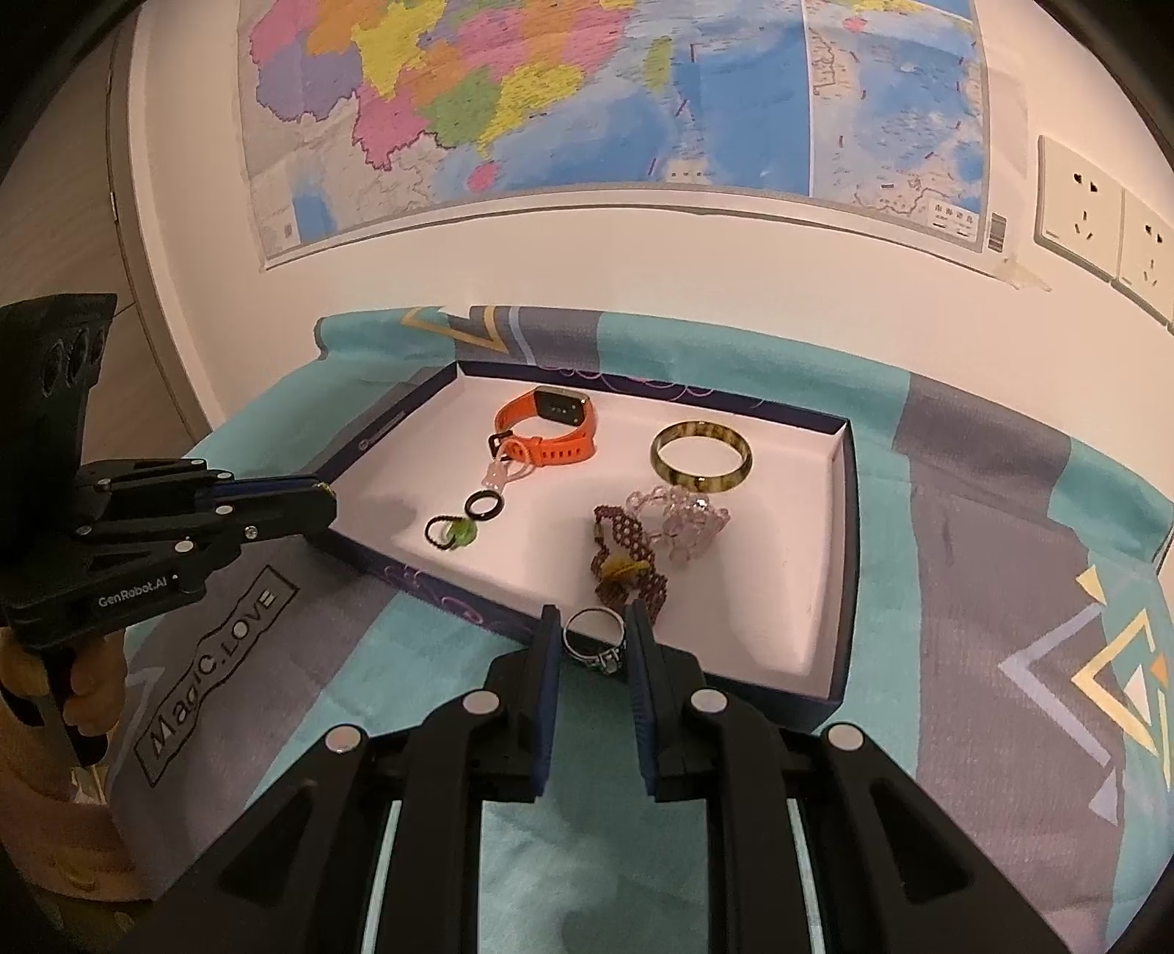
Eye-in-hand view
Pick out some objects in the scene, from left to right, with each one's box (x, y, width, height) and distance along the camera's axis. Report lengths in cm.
white shallow box: [315, 363, 543, 364]; 18.7 cm
pink hair tie: [482, 437, 54, 56]; 26.6 cm
orange smartwatch: [489, 386, 108, 81]; 29.3 cm
brown beaded bracelet: [591, 506, 77, 116]; 19.1 cm
green bangle bracelet: [650, 420, 103, 74]; 24.2 cm

